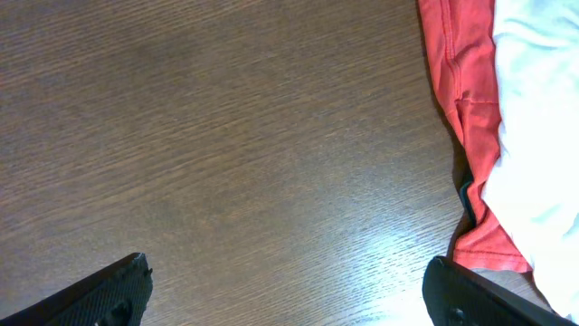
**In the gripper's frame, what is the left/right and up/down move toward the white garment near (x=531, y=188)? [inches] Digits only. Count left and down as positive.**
(-7.6, 1.7)

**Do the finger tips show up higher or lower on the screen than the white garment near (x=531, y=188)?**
lower

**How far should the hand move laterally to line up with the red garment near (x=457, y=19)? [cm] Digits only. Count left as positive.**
-13.0

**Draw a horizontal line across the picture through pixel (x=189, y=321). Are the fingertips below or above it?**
above

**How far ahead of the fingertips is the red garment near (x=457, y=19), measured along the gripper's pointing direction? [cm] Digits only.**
17.8

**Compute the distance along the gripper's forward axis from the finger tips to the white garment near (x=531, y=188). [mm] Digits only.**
131

